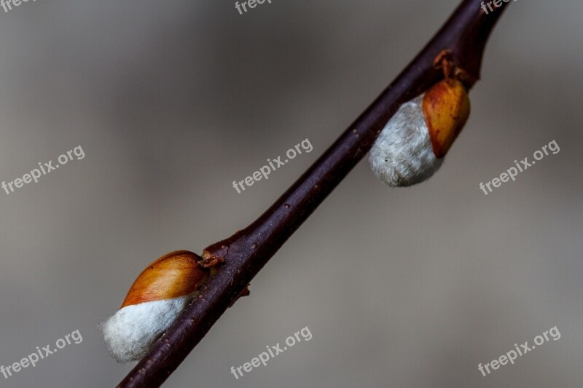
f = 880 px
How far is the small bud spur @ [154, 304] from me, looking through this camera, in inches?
2.8 inches
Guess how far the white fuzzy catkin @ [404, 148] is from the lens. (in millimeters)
76 millimeters
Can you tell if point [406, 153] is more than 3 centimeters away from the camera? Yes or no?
yes
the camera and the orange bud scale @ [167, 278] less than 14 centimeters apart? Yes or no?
yes
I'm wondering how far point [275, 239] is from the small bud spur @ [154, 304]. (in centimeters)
1.2 centimeters
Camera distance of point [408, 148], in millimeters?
76 millimeters
